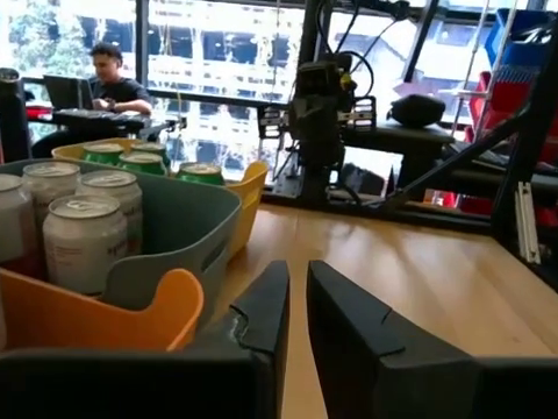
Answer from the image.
Measured from the camera, is point (x=434, y=324) farther than point (x=406, y=208)?
Answer: nope
Tell me the distance from the viewpoint to point (x=121, y=248). [cm]
Answer: Looks like 31.0 centimetres.
From the camera's point of view, is point (x=240, y=28) or point (x=83, y=114) farther away?
Answer: Probably point (x=240, y=28).
between point (x=503, y=269) and point (x=185, y=68) which is further from camera
Answer: Point (x=185, y=68), it's more distant.
dist point (x=185, y=68) to point (x=121, y=248) (cm)?
Answer: Just about 322.0 centimetres.
What's the as-the-crow-flies distance from point (x=240, y=28) to point (x=406, y=208) (cm)?
Answer: I'd say 284.3 centimetres.
How far is point (x=434, y=324) located from point (x=83, y=114) (cm)?
Answer: Best guess: 204.2 centimetres.
